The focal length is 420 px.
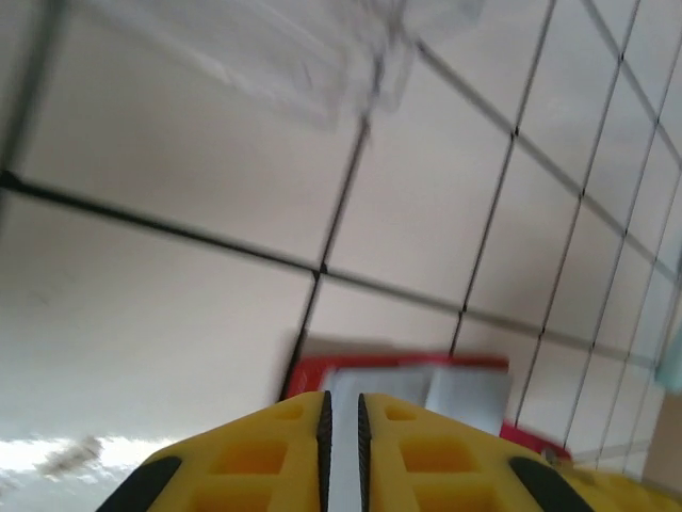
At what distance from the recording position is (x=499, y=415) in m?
0.249

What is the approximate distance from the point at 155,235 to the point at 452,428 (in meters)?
0.096

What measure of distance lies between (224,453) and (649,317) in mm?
509

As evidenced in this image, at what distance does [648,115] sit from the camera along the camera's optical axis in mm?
341

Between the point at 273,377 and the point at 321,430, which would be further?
the point at 273,377

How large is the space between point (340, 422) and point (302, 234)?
78 millimetres

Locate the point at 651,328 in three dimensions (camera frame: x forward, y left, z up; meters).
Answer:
(0.451, -0.338, -0.075)

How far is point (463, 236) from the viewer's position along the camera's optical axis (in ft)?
0.702

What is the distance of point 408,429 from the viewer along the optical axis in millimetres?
72

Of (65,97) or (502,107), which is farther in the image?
(502,107)

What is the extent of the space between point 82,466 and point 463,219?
18.3cm

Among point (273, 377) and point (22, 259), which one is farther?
point (273, 377)

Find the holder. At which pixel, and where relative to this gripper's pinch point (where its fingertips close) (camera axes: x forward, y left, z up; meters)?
[426,382], offset (0.108, -0.041, -0.025)

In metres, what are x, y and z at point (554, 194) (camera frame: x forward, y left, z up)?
(0.267, -0.137, 0.041)

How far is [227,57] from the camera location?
0.126 meters

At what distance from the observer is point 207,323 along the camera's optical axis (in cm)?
13.7

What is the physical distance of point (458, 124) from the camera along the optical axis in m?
0.198

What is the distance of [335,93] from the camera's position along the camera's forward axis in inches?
5.97
